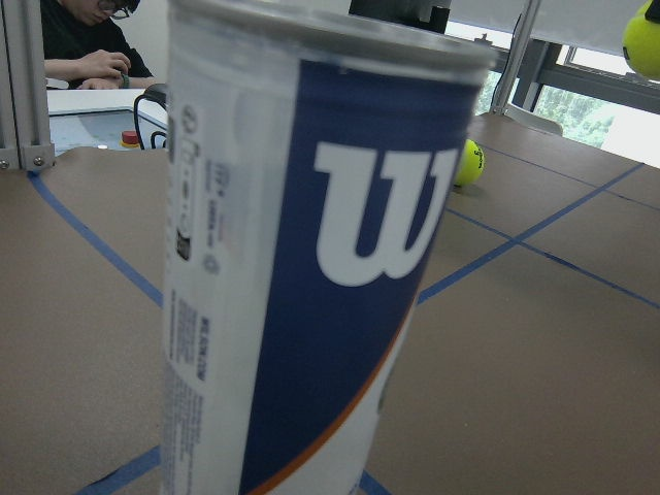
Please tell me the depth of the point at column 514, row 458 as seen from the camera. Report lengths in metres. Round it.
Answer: approximately 0.28 m
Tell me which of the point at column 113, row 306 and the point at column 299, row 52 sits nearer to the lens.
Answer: the point at column 299, row 52
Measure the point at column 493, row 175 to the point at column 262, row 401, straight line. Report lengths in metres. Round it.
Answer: approximately 0.75 m
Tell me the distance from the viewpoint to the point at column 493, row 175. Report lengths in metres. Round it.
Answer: approximately 0.79 m
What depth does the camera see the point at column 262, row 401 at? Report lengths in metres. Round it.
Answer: approximately 0.12 m
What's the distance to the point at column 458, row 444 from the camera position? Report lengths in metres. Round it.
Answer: approximately 0.28 m
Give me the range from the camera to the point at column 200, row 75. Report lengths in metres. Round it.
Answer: approximately 0.09 m
